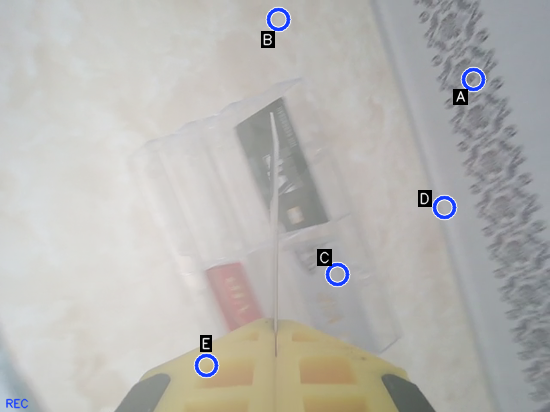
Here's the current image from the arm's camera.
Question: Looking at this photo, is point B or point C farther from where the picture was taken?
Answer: point B

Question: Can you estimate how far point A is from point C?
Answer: ~13.7 in

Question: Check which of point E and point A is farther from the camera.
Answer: point A

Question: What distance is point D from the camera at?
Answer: ~18.6 in

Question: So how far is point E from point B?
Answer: ~14.6 in

